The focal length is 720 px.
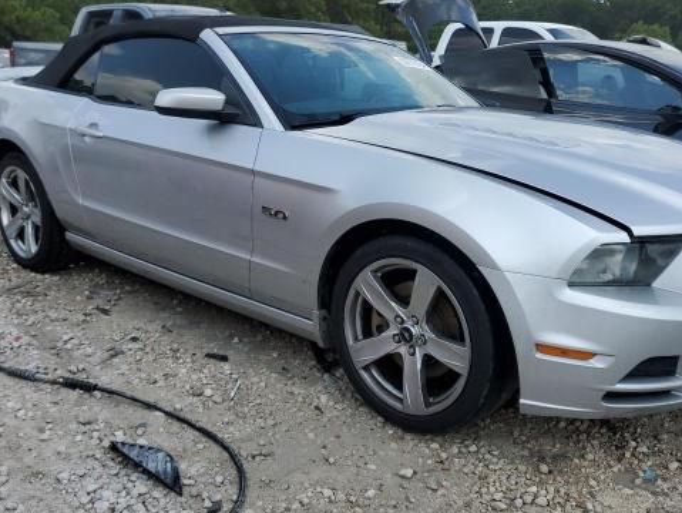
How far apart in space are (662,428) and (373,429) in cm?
109

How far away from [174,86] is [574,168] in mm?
1937

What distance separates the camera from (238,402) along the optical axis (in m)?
2.93

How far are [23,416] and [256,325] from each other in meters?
1.16

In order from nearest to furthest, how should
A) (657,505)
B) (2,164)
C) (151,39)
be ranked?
(657,505)
(151,39)
(2,164)

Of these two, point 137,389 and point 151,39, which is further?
point 151,39

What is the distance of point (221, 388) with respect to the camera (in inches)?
120

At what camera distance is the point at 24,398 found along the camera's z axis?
2944 millimetres

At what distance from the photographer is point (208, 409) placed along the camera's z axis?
9.43 feet

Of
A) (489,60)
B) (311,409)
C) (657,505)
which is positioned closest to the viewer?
(657,505)

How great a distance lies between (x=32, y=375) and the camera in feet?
10.1

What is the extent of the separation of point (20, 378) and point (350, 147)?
1687 mm

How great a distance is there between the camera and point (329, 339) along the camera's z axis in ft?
9.50

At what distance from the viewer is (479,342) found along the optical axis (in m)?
2.31

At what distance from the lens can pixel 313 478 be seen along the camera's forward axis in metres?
2.43

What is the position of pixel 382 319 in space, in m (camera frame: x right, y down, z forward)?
(0.16, 0.24, 2.76)

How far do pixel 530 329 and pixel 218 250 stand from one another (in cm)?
145

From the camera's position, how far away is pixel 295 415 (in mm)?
2831

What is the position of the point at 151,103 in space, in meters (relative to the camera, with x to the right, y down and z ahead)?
(-0.90, -0.73, 3.48)

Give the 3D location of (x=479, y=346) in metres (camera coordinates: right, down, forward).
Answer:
(0.45, 0.29, 2.31)

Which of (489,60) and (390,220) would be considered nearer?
(390,220)

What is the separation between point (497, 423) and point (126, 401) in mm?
1455

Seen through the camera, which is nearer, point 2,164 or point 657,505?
point 657,505
